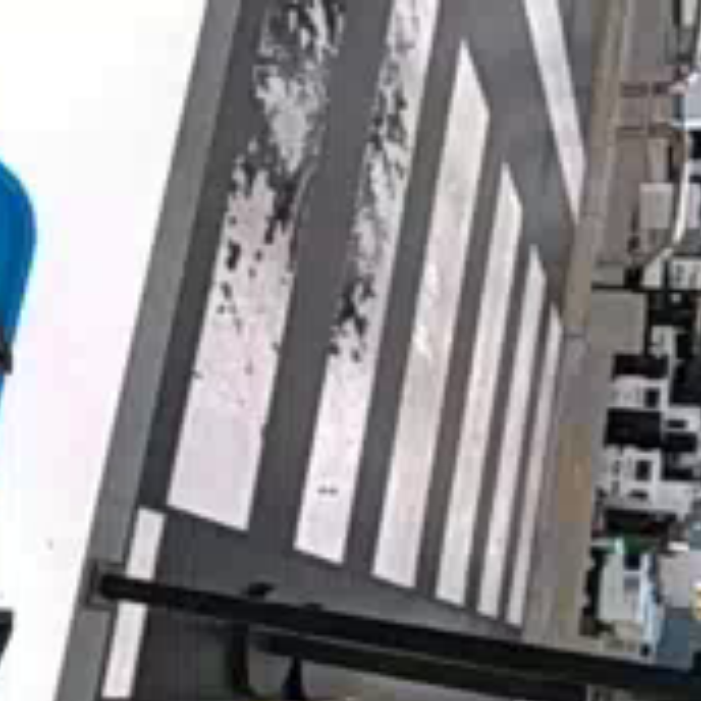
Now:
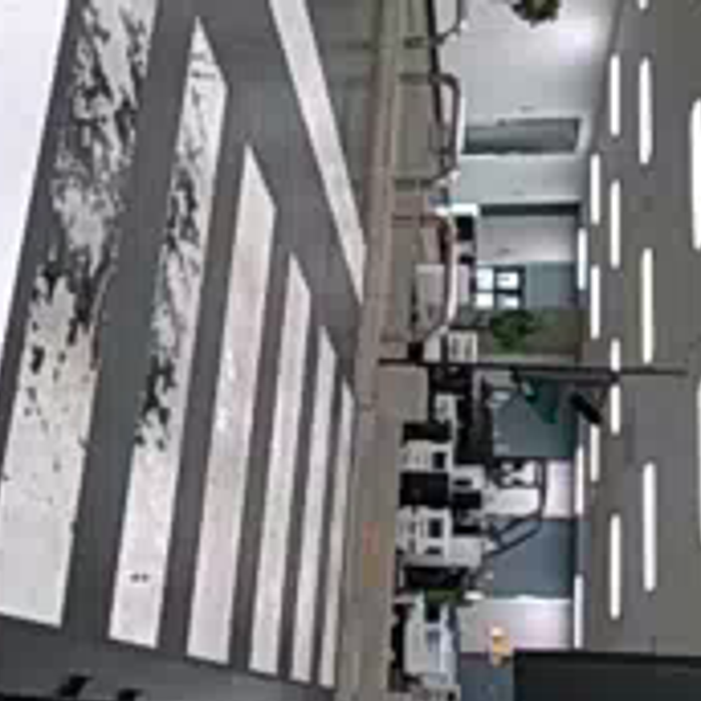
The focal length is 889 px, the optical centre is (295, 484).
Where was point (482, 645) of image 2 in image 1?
[685, 600]
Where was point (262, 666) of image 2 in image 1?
[449, 595]
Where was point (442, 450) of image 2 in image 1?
[656, 387]
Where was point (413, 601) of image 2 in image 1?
[612, 545]
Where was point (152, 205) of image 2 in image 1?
[358, 102]
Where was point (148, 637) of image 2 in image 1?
[334, 553]
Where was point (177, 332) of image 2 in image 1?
[378, 238]
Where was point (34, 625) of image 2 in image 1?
[221, 527]
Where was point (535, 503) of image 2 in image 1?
out of view
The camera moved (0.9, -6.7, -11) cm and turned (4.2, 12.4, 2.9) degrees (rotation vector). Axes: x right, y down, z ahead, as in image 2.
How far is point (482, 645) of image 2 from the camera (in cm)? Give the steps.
In image 1: (685, 600)
Lens distortion: small
With the camera's turn undone = (685, 600) rotated by (-4.2, -12.4, -2.9) degrees = (482, 643)
Disparity in y = 643 − 645 = -2 px, too small to triangulate
Depth by eye ≈ 975.3 cm
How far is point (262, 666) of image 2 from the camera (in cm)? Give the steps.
In image 1: (449, 595)
Lens distortion: small
With the camera's turn undone = (449, 595) rotated by (-4.2, -12.4, -2.9) degrees = (263, 657)
Disparity in y = 657 − 666 = -9 px, too small to triangulate
Depth by eye ≈ 445.1 cm
